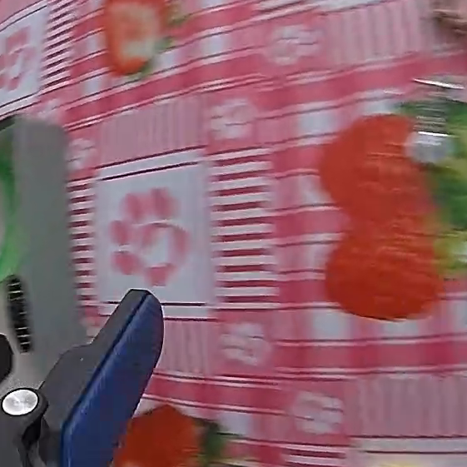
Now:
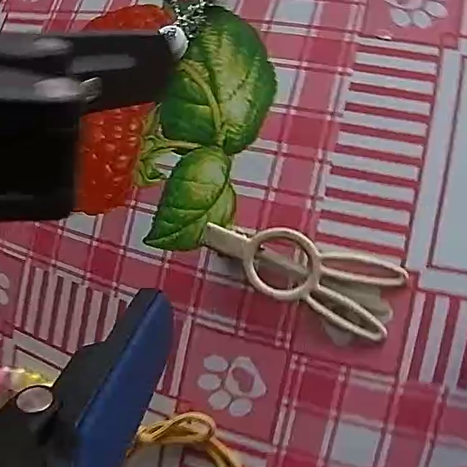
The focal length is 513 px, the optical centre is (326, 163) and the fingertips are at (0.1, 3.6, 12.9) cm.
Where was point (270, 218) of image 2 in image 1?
out of view
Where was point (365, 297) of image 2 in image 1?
out of view
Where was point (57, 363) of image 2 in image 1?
[423, 448]
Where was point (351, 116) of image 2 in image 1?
out of view
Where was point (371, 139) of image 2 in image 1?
out of view
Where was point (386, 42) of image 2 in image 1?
out of view
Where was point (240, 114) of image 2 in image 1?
out of view
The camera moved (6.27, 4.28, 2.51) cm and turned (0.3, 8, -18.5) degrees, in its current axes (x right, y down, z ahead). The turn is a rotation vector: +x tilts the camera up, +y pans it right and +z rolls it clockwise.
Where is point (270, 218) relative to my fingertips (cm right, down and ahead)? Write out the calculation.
In image 1: out of view, so can't triangulate
Depth ≈ 14.4 cm
Right of the camera = (x - centre x) × depth / focal length = (270 - 326) × 14.4 / 513 = -1.6 cm
Down from the camera = (y - centre y) × depth / focal length = (218 - 163) × 14.4 / 513 = 1.5 cm
From the fingertips = (right, down, depth) - fingertips = (-1.6, 1.5, 14.4) - (0.1, 3.6, 12.9) = (-1.7, -2.1, 1.5) cm
Between the fingers? no
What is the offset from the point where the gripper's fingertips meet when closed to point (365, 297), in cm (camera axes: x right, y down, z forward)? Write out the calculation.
In image 1: out of view, so can't triangulate
Depth ≈ 13.4 cm
Right of the camera = (x - centre x) × depth / focal length = (365 - 326) × 13.4 / 513 = 1.0 cm
Down from the camera = (y - centre y) × depth / focal length = (297 - 163) × 13.4 / 513 = 3.5 cm
From the fingertips = (right, down, depth) - fingertips = (1.0, 3.5, 13.4) - (0.1, 3.6, 12.9) = (0.9, -0.1, 0.5) cm
Between the fingers? yes
